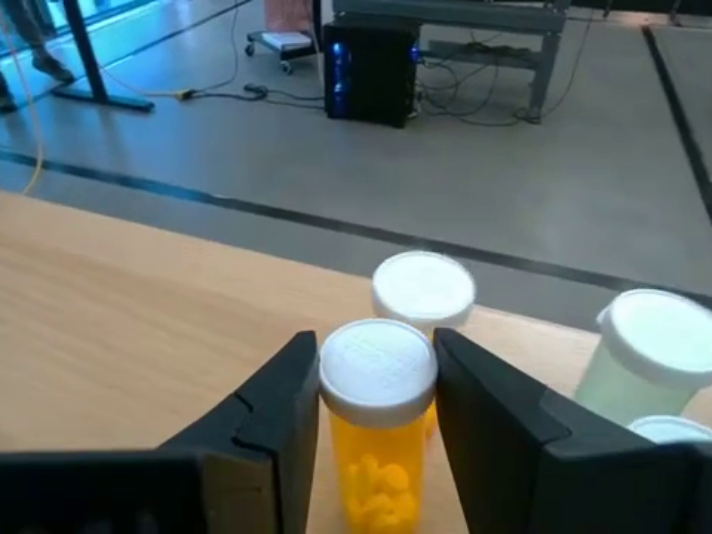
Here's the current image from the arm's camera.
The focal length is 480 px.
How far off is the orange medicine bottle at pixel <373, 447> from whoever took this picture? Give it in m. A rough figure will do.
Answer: 0.10
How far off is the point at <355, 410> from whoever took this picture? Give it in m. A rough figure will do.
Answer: 0.09
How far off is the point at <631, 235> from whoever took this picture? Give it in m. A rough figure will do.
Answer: 1.91
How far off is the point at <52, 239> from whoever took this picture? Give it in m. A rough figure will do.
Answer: 0.23
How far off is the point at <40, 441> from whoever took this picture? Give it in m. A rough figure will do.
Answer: 0.15
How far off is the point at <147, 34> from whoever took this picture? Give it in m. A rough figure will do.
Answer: 3.57
